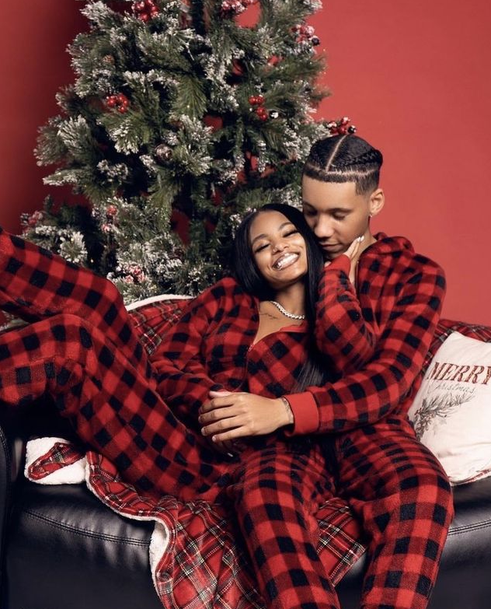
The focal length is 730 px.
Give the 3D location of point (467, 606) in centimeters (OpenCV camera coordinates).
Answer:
(45, 61, 150)

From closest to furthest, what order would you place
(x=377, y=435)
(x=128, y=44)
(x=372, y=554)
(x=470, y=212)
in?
(x=372, y=554) → (x=377, y=435) → (x=128, y=44) → (x=470, y=212)

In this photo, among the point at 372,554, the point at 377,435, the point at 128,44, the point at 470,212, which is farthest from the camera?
the point at 470,212

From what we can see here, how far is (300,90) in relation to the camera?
2.39m

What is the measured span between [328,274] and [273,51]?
930 millimetres

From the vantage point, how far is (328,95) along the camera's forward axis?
2541mm

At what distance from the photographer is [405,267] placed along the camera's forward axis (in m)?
1.88

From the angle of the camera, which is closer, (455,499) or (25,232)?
(455,499)

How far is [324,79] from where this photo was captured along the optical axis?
10.2 feet

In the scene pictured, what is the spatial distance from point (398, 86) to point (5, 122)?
5.43ft

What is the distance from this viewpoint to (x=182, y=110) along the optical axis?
227cm

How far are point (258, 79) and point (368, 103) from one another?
0.93m

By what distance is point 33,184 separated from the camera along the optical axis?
3042 millimetres

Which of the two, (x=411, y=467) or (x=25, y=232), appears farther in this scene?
(x=25, y=232)

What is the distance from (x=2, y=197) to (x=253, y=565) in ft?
7.03

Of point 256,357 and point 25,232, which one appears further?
point 25,232

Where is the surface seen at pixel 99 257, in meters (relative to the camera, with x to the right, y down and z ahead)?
(-0.51, -0.17, 2.58)

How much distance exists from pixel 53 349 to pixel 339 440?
2.16 ft

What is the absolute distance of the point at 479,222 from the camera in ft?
10.5

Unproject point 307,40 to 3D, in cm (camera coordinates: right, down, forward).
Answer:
(21, -88, 243)

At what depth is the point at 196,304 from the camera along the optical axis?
1.97 metres

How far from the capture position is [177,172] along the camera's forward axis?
2346mm

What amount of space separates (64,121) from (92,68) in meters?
0.20
